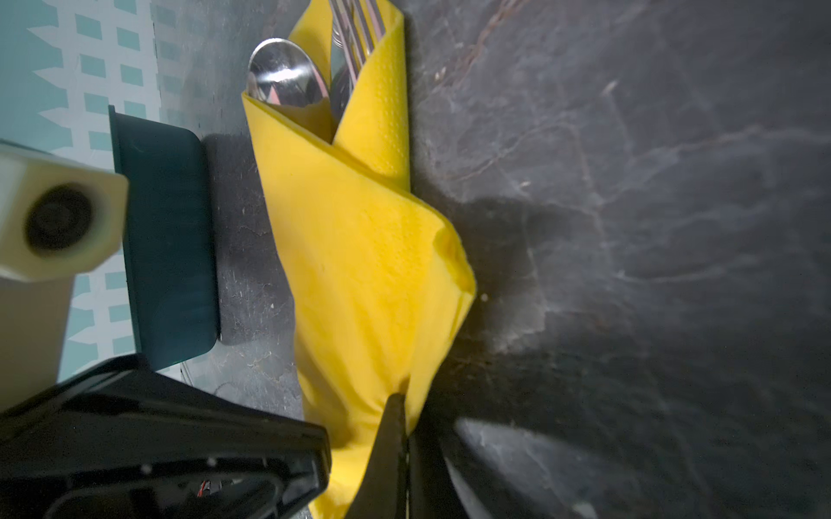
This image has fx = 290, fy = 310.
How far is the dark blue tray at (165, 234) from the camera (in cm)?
25.9
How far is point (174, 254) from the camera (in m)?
0.268
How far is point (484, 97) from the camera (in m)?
0.072
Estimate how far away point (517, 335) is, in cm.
7.1
